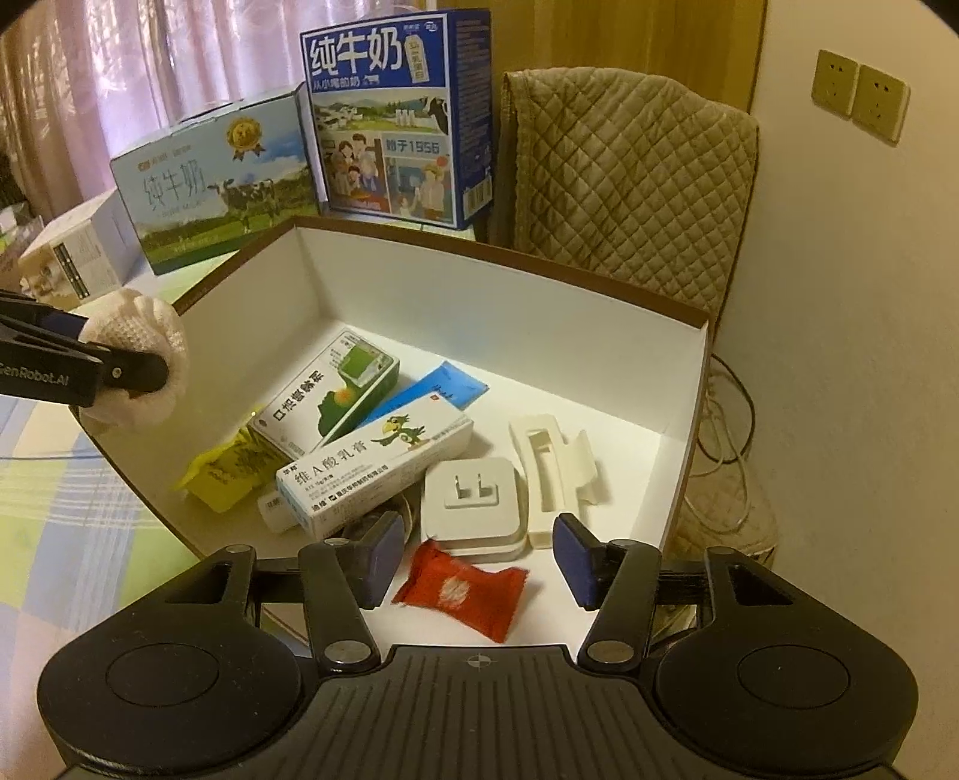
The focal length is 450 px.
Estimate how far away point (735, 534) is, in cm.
59.6
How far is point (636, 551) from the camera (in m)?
0.09
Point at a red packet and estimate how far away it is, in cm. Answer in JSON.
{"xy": [462, 591], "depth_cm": 23.3}
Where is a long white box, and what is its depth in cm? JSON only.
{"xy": [372, 465], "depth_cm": 25.3}
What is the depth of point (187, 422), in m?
0.31
